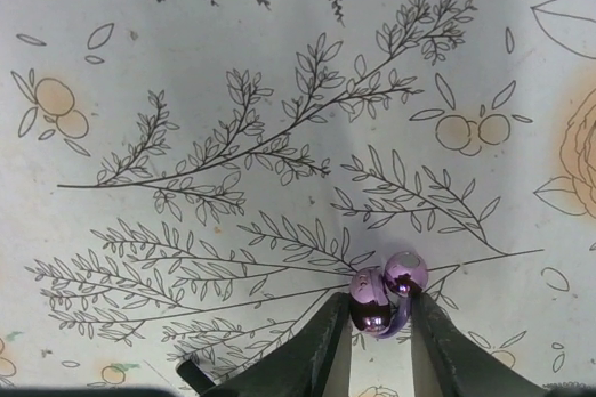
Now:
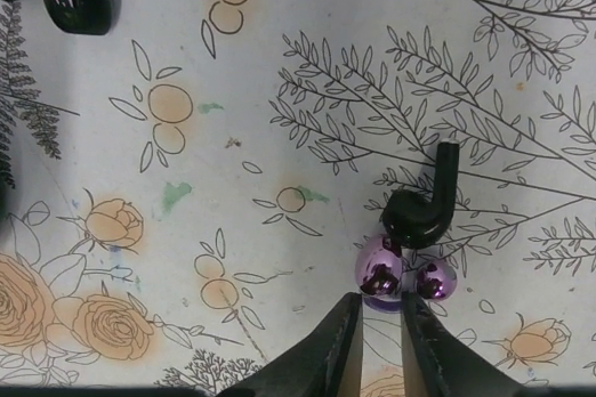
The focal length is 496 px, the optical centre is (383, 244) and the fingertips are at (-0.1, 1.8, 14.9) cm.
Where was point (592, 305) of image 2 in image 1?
[397, 365]
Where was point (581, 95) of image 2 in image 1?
[268, 215]
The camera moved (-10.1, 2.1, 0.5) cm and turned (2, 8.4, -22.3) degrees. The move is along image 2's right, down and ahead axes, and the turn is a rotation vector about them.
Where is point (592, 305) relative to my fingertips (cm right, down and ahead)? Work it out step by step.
Same point in image 1: (397, 365)
Lens distortion: small
With the camera's turn undone = (397, 365) rotated by (-2, -8.4, 22.3) degrees = (274, 367)
Disparity in x = 274 - 592 = -318 px
Pixels from centre = 274 - 383 = -109 px
Depth = (focal length * move right - pixels from centre * move ahead) / disparity = (496 * (-10.1) - (-109) * 0.5) / (-318) = (-5009.6 - (-54.5)) / (-318) = -4955.1 / (-318) = 15.6 cm
Right of the camera = (x - centre x) * depth / focal length = (592 - 383) * 15.6 / 496 = 6.6 cm
Down from the camera = (y - centre y) * depth / focal length = (305 - 244) * 15.6 / 496 = 1.9 cm
Offset = (right, down, depth) - fingertips = (6.6, 1.9, 15.6) - (-0.1, 1.8, 14.9) = (6.7, 0.1, 0.7) cm
Between the fingers? no
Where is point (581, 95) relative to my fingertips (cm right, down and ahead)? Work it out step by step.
Same point in image 1: (268, 215)
Lens distortion: small
With the camera's turn undone = (268, 215) rotated by (-2, -8.4, 22.3) degrees = (208, 174)
Disparity in x = 208 - 581 = -373 px
Pixels from centre = 208 - 383 = -175 px
Depth = (focal length * move right - pixels from centre * move ahead) / disparity = (496 * (-10.1) - (-175) * 0.5) / (-373) = (-5009.6 - (-87.5)) / (-373) = -4922.1 / (-373) = 13.2 cm
Right of the camera = (x - centre x) * depth / focal length = (581 - 383) * 13.2 / 496 = 5.3 cm
Down from the camera = (y - centre y) * depth / focal length = (95 - 244) * 13.2 / 496 = -4.0 cm
Offset = (right, down, depth) - fingertips = (5.3, -4.0, 13.2) - (-0.1, 1.8, 14.9) = (5.4, -5.8, -1.7) cm
Between the fingers? no
